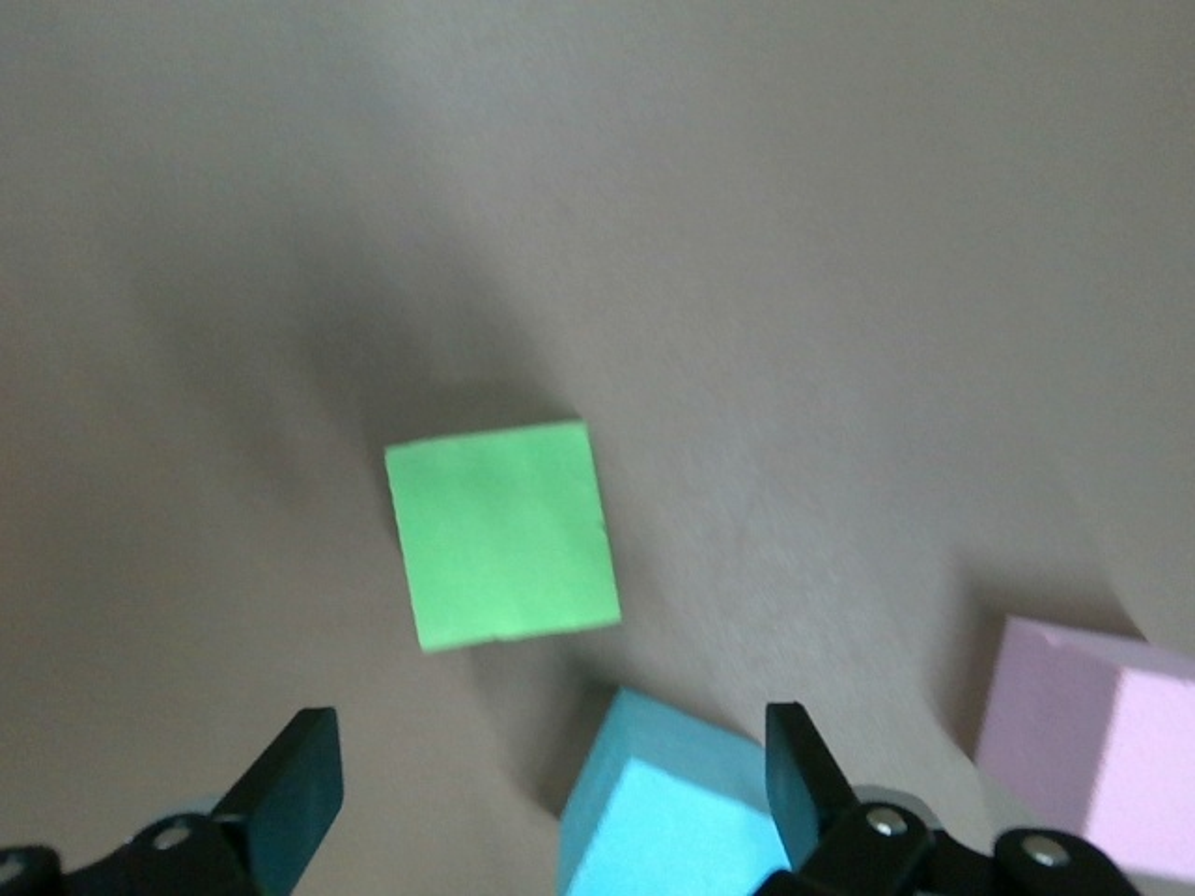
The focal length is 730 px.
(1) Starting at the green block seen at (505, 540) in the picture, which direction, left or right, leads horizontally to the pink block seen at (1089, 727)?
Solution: Right.
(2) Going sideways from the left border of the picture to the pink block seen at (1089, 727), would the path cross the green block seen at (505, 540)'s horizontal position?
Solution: Yes.
